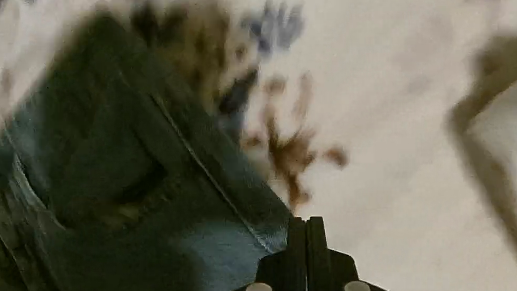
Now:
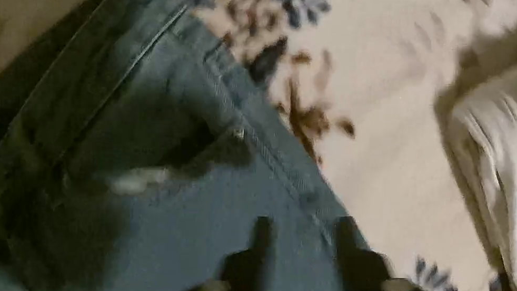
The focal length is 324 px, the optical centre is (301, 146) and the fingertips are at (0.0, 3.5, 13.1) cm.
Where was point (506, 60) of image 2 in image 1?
out of view
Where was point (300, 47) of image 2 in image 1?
[273, 74]
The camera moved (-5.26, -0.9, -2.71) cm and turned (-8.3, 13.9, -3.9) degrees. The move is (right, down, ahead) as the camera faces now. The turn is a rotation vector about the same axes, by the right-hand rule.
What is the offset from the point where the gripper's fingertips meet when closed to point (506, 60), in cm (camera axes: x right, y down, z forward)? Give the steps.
Match in image 1: out of view, so can't triangulate
Depth by eye ≈ 25.8 cm
Right of the camera ≈ 19.8 cm
Down from the camera ≈ -8.3 cm
Offset = (right, down, depth) − fingertips = (19.8, -8.3, 25.8) − (0.0, 3.5, 13.1) = (19.8, -11.8, 12.7) cm
Between the fingers? no
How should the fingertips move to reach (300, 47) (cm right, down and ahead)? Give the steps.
Match in image 1: (273, 74)
Lens distortion: small
With the camera's turn undone = (273, 74) rotated by (8.3, -13.9, 3.9) degrees = (194, 12)
Shift in x = 194 − 300 = -106 px
Pixels from centre = 194 − 301 = -107 px
Depth = (focal length × move right − pixels from centre × move ahead) / shift = (324 × (-5.26) − (-107) × (-2.71)) / (-106) = (-1704.24 − 289.97) / (-106) = -1994.21 / (-106) = 18.8 cm
Right of the camera ≈ -0.1 cm
Down from the camera ≈ -6.0 cm
Offset = (right, down, depth) − fingertips = (-0.1, -6.0, 18.8) − (0.0, 3.5, 13.1) = (-0.1, -9.5, 5.7) cm
Between the fingers? no
